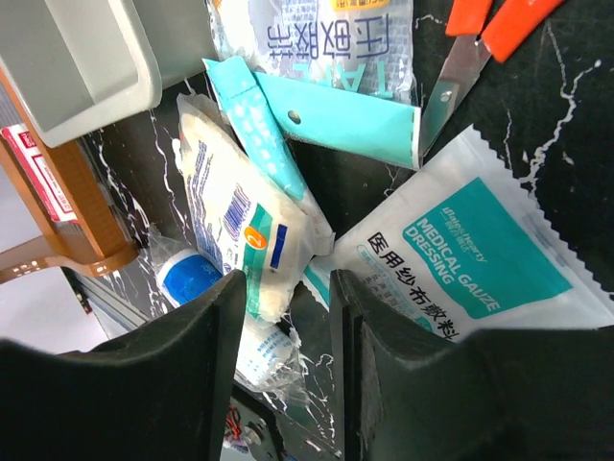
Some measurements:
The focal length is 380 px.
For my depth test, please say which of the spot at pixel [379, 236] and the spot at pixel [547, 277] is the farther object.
the spot at pixel [379, 236]

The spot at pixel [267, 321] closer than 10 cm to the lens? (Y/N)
N

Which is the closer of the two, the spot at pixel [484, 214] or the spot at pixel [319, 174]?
The spot at pixel [484, 214] is the nearer one.

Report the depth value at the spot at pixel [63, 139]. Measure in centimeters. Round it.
19 cm, roughly.

